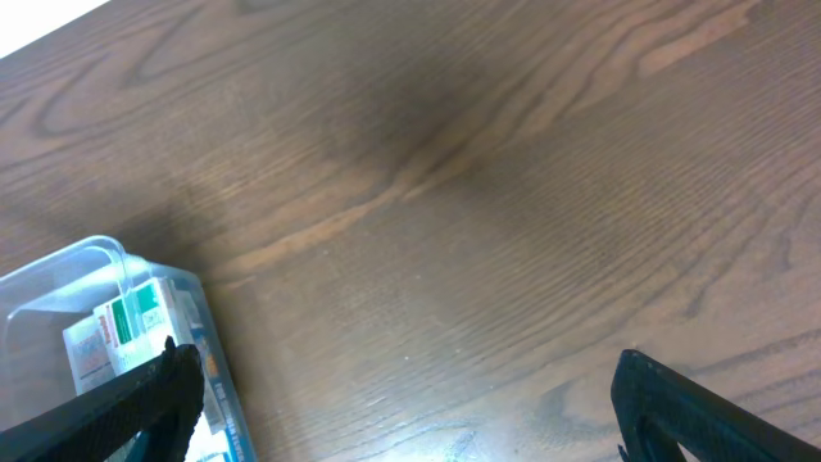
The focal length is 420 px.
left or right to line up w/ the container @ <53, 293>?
left
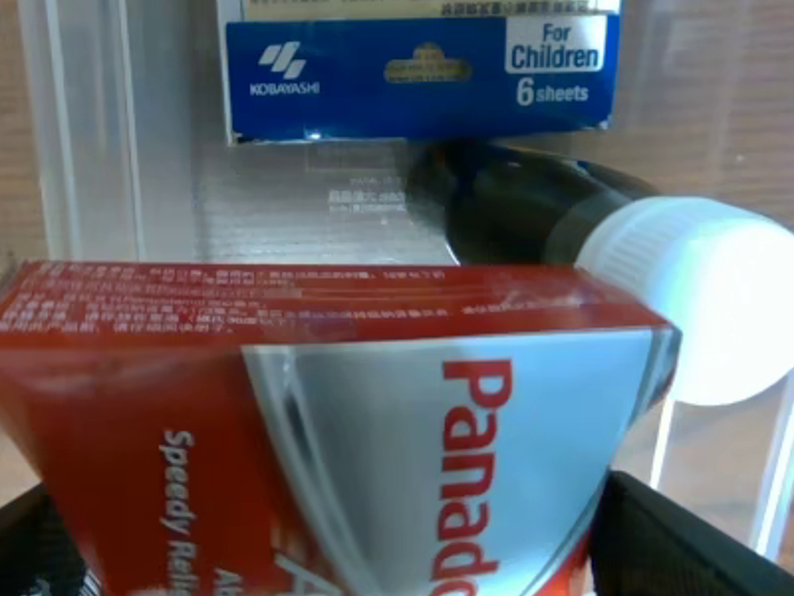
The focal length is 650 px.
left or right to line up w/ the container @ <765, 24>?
right
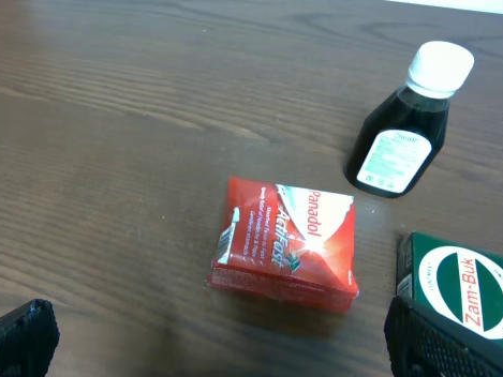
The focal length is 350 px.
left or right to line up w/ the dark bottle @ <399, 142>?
right
